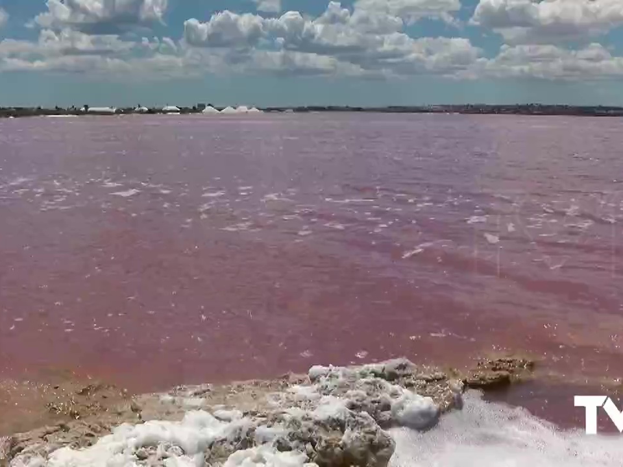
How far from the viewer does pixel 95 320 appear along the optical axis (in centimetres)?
890

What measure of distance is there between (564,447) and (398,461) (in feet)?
4.81

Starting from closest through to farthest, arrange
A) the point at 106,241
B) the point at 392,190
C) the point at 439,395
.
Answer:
the point at 439,395, the point at 106,241, the point at 392,190

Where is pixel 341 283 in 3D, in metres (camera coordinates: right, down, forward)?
(0.46, 0.78, 10.66)

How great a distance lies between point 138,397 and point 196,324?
94.0 inches

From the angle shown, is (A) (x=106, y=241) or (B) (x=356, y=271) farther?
(A) (x=106, y=241)

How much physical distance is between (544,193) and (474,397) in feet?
49.2

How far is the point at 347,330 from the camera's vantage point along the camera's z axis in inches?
341

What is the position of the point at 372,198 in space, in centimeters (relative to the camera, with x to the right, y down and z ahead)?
(171, -98, 1934)

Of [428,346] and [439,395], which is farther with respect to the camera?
[428,346]

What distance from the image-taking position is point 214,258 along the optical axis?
1220 centimetres

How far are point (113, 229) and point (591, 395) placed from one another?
10.8m

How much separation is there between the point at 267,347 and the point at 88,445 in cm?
313

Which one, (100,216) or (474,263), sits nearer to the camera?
(474,263)

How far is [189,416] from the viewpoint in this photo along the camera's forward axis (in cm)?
556

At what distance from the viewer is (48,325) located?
28.4 feet

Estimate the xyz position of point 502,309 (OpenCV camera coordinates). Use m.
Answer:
(2.63, 1.05, 9.45)

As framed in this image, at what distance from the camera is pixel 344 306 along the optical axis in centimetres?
958

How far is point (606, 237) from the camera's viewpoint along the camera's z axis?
14.0m

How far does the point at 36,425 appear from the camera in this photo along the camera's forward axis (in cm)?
584

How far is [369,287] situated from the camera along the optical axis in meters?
10.5

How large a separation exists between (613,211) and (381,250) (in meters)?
7.52

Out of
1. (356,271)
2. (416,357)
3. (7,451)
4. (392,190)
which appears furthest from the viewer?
(392,190)
